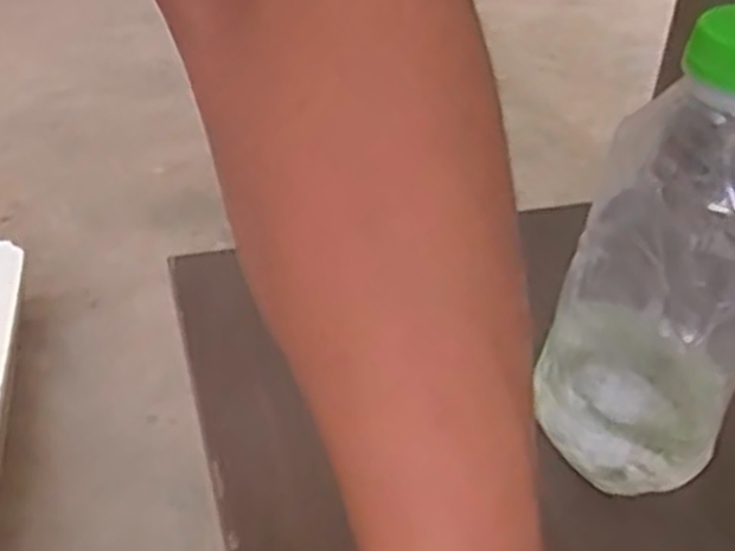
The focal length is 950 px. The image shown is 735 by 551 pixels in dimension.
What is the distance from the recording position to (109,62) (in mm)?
2133

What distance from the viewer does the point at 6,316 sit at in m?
1.282

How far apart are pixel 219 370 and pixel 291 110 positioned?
269mm

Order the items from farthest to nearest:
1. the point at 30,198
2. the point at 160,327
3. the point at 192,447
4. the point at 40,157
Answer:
the point at 40,157 > the point at 30,198 > the point at 160,327 > the point at 192,447

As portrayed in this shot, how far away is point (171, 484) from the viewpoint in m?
1.228

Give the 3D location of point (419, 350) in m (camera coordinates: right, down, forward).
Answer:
(0.014, 0.020, 0.262)

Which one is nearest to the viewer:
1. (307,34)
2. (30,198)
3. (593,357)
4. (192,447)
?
(307,34)

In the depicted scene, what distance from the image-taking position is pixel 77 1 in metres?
2.270

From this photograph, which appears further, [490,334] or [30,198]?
[30,198]

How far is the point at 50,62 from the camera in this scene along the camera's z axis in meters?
2.088

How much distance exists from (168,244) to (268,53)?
136.7cm

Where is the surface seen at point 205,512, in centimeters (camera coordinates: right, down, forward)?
(-20.4, 29.7, 119.4)

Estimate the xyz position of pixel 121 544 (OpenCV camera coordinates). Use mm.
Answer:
(-301, 329, 1155)

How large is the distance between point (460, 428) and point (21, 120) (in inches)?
71.34

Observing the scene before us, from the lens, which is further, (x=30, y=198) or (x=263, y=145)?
(x=30, y=198)

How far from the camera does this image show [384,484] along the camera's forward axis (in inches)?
11.07

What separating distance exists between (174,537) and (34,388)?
0.325m

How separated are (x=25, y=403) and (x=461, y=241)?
3.854ft

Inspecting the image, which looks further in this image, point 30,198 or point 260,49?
point 30,198

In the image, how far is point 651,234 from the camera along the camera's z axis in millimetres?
393

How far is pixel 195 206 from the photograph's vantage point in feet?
5.399

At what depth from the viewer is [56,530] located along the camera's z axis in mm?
1163

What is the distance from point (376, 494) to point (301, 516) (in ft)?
0.488
